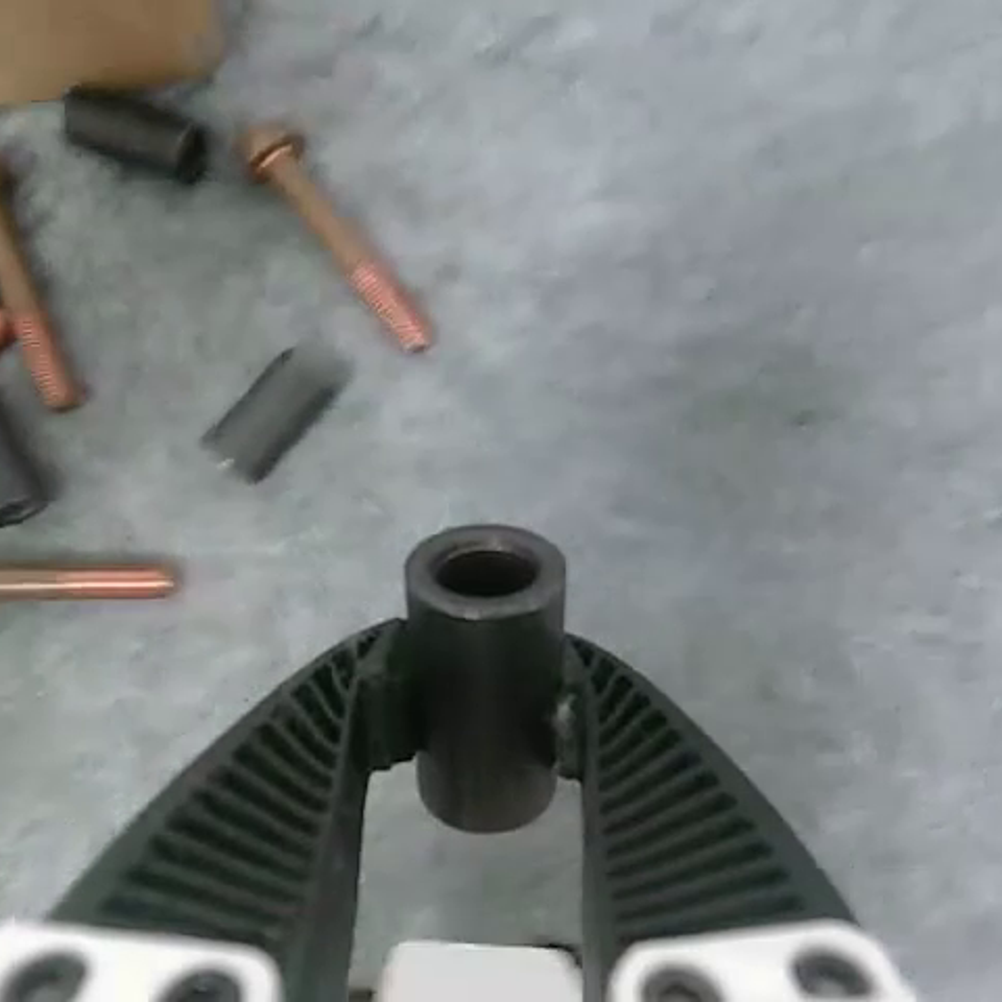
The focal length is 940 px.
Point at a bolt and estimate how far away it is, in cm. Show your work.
Location: (272, 151)
Endpoints: (252, 128), (429, 331)
Size in the image = sqrt((429 - 252)^2 + (331 - 128)^2) = 269 px
Real size ≈ 7.1 cm
Distance = focal length * real size / size in the image = 940 * 7.1 / 269 = 24.8 cm
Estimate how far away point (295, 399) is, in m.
0.248
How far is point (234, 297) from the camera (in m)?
0.265
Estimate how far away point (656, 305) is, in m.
0.270
